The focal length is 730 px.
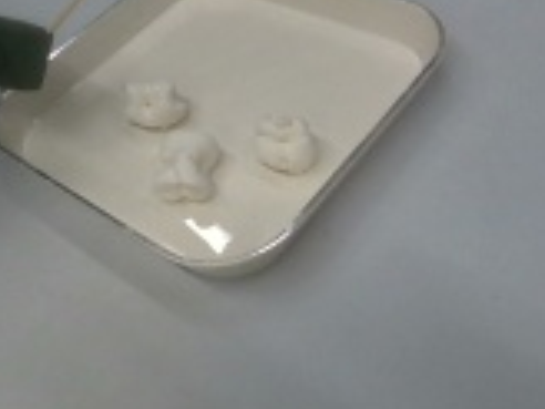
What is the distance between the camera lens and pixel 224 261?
0.231m

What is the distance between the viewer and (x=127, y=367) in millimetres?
231

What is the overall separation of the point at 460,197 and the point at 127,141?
0.432ft

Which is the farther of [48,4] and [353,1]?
[48,4]

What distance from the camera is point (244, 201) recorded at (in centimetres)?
26.5

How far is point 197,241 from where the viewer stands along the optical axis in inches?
10.09

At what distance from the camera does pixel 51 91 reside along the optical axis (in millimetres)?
314

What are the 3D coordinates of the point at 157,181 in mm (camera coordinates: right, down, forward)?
(-43, -9, 265)

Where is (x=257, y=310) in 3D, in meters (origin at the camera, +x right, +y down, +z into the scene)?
(-0.005, 0.034, 0.238)

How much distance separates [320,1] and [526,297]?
0.529 ft

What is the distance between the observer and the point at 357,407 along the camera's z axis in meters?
0.214

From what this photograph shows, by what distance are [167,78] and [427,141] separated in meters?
0.117

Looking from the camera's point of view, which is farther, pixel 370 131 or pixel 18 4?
pixel 18 4

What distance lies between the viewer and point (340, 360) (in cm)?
22.3

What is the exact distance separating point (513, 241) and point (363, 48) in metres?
0.110

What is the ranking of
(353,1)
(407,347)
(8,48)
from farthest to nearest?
(353,1) > (8,48) > (407,347)

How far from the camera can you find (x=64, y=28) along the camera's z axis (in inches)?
14.14

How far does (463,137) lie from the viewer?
272 mm

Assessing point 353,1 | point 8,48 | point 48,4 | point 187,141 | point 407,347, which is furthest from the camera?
point 48,4

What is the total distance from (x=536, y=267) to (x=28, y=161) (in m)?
0.185

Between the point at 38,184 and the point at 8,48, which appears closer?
the point at 8,48

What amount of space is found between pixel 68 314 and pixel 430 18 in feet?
0.584

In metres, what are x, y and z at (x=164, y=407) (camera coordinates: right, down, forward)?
(-0.033, 0.060, 0.221)
